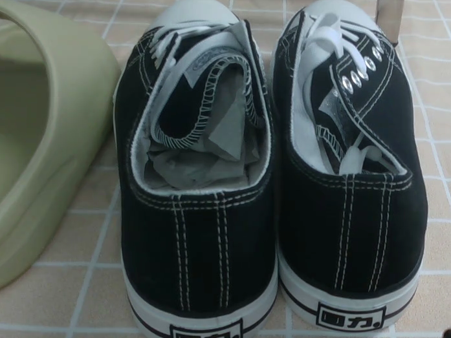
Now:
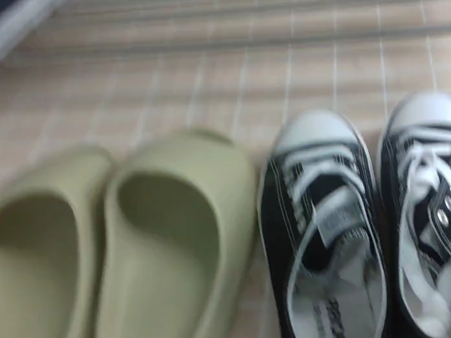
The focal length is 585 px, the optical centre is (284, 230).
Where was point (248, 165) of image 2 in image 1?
[109, 57]
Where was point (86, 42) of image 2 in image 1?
out of view
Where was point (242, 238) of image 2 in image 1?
[88, 126]
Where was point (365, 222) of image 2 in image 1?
[253, 75]
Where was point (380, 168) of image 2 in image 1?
[274, 74]
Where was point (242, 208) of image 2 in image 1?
[93, 91]
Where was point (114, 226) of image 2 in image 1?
out of view
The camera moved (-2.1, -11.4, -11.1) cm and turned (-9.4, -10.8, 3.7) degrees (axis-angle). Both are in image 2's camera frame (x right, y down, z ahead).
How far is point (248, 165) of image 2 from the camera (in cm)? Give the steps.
In image 1: (109, 57)
Lens distortion: small
Corrected for the turn = (109, 57) rotated by (9.4, 10.8, -3.7) degrees = (203, -36)
Shift in y = -36 - 165 = -201 px
Pixels from centre = -36 - 230 = -266 px
Depth = (focal length * move down - pixels from centre * move ahead) / shift = (585 * (-11.4) - (-266) * (-11.1)) / (-201) = (-6669 - 2952.6) / (-201) = -9621.6 / (-201) = 47.9 cm
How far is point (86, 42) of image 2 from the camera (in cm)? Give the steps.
In image 1: out of view, so can't triangulate
Estimated depth ≈ 68.9 cm
